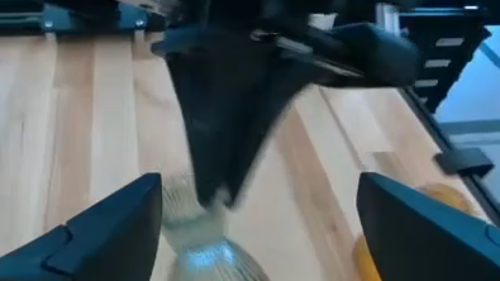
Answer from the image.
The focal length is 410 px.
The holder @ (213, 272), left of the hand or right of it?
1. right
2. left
2. left
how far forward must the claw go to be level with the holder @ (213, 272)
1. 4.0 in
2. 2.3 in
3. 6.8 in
3. 6.8 in
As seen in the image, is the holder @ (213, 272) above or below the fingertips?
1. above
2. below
2. below
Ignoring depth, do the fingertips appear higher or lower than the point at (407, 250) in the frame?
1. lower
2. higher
2. higher
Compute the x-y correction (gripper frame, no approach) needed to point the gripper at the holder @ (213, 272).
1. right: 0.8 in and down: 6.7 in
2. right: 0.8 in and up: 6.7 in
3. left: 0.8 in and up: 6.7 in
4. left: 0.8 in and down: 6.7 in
4. left: 0.8 in and down: 6.7 in
